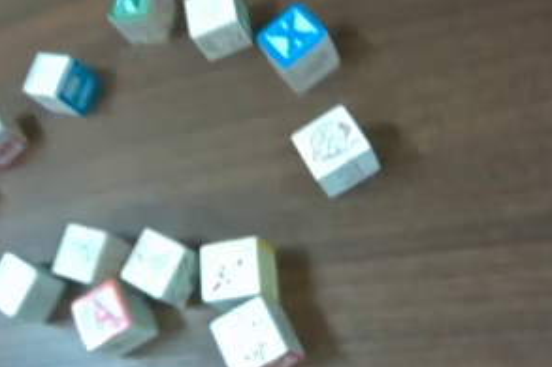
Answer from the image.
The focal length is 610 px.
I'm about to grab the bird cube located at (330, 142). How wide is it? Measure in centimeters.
3.0 cm
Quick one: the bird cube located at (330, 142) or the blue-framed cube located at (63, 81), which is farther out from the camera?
The blue-framed cube
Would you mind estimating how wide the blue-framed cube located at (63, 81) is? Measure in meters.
0.047 m
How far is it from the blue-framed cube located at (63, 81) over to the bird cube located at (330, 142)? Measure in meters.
0.190 m
